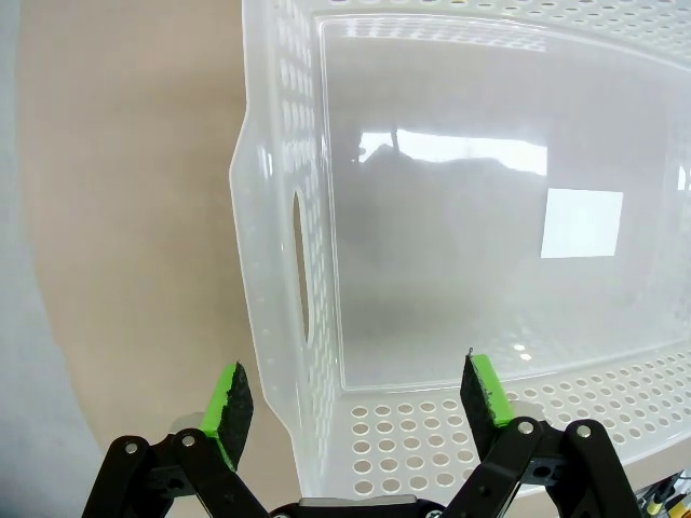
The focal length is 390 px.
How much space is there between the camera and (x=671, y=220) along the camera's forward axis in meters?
0.172

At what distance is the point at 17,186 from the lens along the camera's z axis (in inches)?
6.43

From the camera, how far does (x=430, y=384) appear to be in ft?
0.675

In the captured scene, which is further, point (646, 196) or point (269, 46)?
point (646, 196)

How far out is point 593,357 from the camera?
203 millimetres

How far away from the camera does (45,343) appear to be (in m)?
0.199

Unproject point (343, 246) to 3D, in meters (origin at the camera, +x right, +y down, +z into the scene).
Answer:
(-0.001, -0.008, 0.178)

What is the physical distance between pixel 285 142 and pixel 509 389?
18.1 cm

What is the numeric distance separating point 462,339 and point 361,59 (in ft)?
0.472

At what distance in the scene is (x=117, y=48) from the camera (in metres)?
0.143

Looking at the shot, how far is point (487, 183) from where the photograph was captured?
168 millimetres

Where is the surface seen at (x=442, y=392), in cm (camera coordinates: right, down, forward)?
(5.3, 7.0, 20.4)

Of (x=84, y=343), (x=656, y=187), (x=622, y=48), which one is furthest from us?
(x=84, y=343)

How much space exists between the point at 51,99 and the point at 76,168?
42 millimetres

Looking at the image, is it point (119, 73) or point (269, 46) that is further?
point (119, 73)

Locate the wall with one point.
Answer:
[275,248]

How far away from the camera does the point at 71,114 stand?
15.2 centimetres

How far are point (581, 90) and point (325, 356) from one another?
0.576 ft
